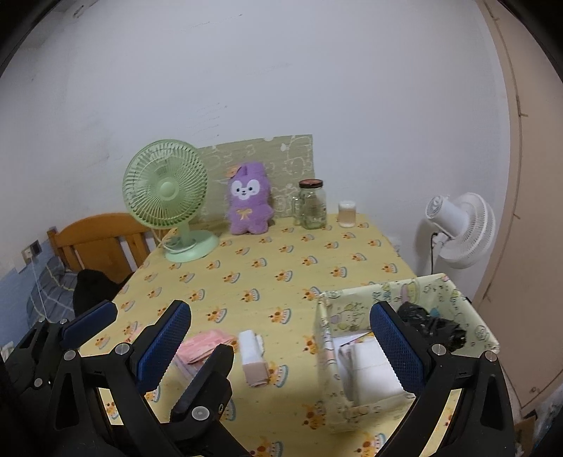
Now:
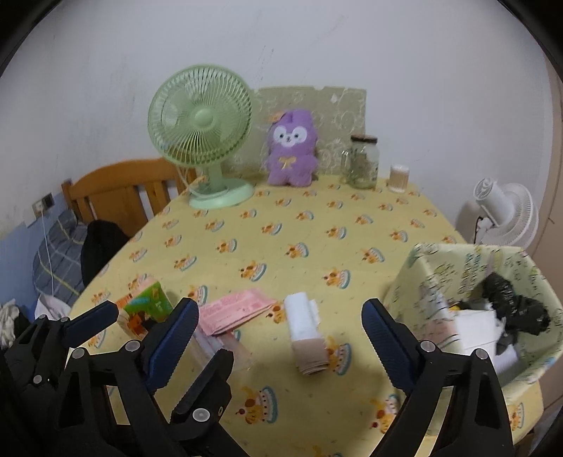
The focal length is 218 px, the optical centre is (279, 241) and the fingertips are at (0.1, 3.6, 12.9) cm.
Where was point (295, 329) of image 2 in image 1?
[245, 356]
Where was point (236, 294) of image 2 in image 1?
[204, 333]
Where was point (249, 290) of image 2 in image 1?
[213, 330]
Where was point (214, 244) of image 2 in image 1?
[187, 294]
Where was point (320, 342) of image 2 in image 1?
[262, 365]
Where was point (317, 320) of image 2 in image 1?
[262, 349]
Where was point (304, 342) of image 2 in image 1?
[251, 365]
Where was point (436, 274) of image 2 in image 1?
[347, 310]
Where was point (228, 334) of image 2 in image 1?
[199, 362]
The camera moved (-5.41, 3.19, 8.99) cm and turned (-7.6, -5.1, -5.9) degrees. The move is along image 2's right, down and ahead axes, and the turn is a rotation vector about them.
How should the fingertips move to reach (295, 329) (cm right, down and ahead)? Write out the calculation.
In image 1: (245, 356)
Lens distortion: too large to triangulate
Depth by eye ≈ 20.3 cm
Right of the camera ≈ 1.6 cm
Down from the camera ≈ 8.8 cm
Offset = (right, down, depth) − fingertips = (1.6, 8.8, 20.3) − (0.1, 3.6, 12.9) = (1.5, 5.2, 7.4) cm
Is that point where the fingertips would close? no
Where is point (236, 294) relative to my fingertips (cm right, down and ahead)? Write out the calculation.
In image 1: (204, 333)
Lens distortion: too large to triangulate
Depth by eye ≈ 25.1 cm
Right of the camera ≈ -5.2 cm
Down from the camera ≈ 6.3 cm
Offset = (right, down, depth) − fingertips = (-5.2, 6.3, 25.1) − (0.1, 3.6, 12.9) = (-5.3, 2.7, 12.2) cm
Is that point where the fingertips would close? no
